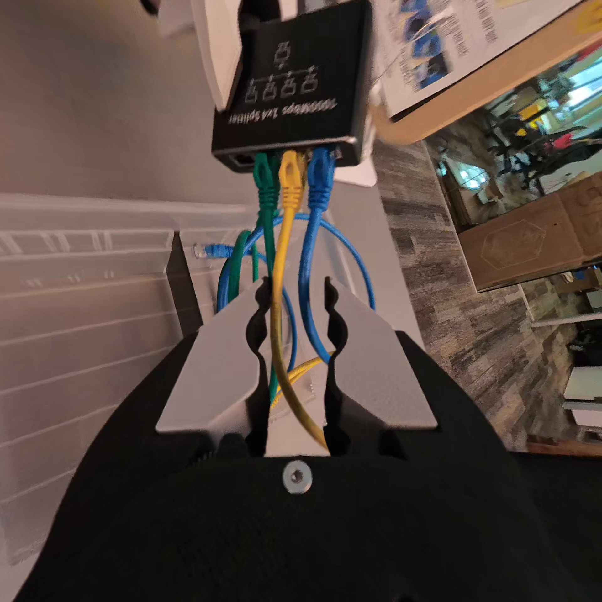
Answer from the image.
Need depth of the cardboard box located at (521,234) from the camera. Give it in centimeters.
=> 204.2
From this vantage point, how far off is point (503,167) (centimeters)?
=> 414.9
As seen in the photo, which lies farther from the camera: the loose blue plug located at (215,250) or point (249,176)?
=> point (249,176)
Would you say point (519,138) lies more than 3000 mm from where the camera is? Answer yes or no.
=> Yes.
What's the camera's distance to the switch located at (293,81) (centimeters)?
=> 12.5
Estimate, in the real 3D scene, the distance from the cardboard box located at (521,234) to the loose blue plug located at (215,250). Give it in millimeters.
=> 2647
